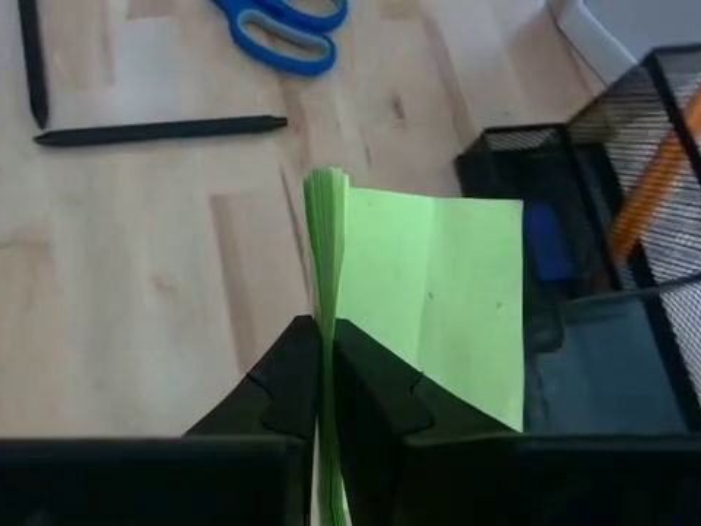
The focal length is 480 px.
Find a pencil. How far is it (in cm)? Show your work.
Position in the image: (259, 123)
Opposite edges: (34, 141), (286, 122)
Size in the image = sqrt((286 - 34)^2 + (141 - 122)^2) = 253 px
Actual size ≈ 14.5 cm
Depth = focal length * actual size / size in the image = 480 * 14.5 / 253 = 27.5 cm
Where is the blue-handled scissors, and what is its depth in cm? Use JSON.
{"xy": [301, 27], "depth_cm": 30.6}
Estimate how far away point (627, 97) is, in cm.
23.8
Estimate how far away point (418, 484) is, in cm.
5.6
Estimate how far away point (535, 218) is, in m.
0.282
